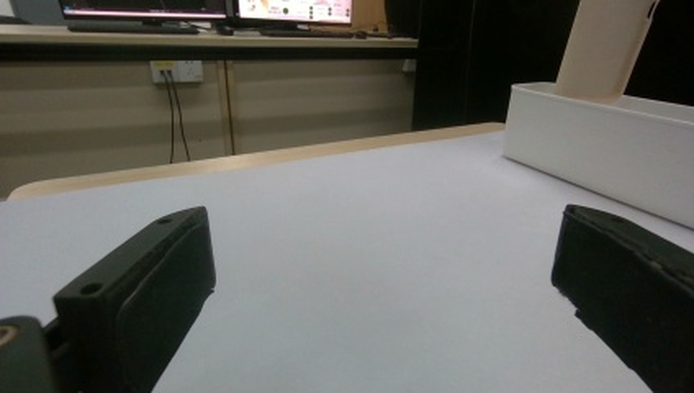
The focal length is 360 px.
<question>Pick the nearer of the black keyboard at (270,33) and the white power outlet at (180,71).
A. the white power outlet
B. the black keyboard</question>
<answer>A</answer>
